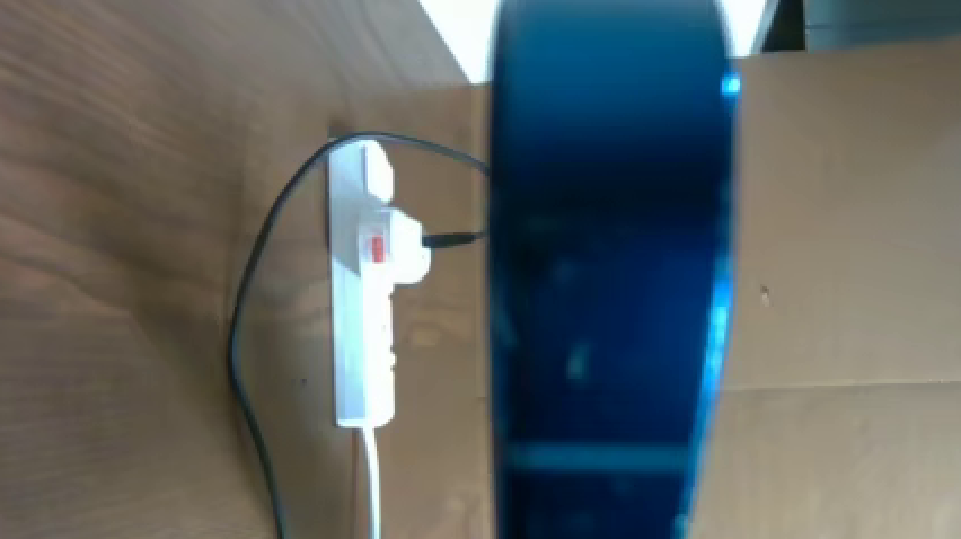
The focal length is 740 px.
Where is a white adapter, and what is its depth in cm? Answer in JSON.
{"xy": [377, 251], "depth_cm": 49.2}
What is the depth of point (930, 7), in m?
3.203
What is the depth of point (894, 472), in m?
0.868
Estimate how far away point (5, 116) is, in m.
0.253
